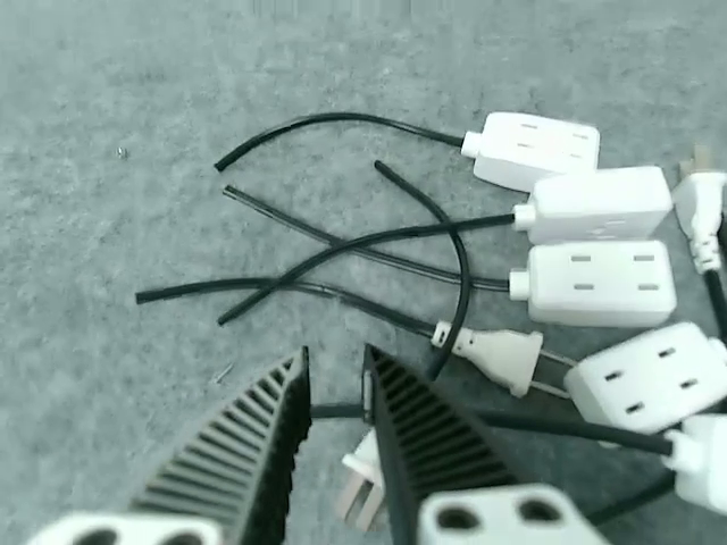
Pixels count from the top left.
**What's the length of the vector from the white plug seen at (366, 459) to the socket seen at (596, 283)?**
About 95 millimeters.

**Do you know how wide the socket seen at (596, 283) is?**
About 29 millimeters, judging by the image.

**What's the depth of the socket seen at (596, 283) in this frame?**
Around 172 millimeters.

